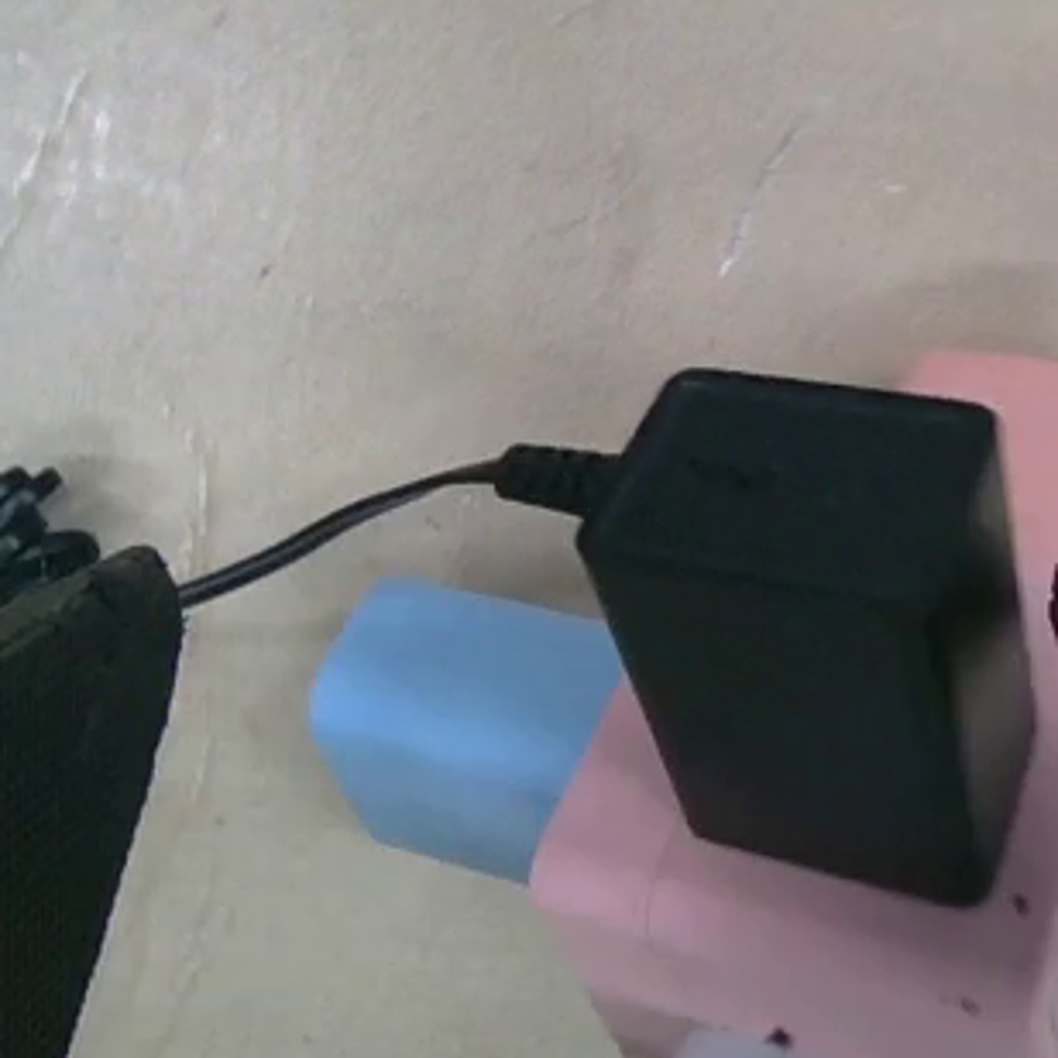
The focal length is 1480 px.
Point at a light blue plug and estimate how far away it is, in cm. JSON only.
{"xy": [451, 719], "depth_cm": 19.3}
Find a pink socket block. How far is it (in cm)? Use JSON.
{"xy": [860, 939], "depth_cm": 14.9}
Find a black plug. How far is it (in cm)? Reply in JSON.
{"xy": [822, 630], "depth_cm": 12.5}
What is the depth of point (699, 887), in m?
0.157
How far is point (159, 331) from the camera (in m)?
0.225
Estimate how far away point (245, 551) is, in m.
0.230
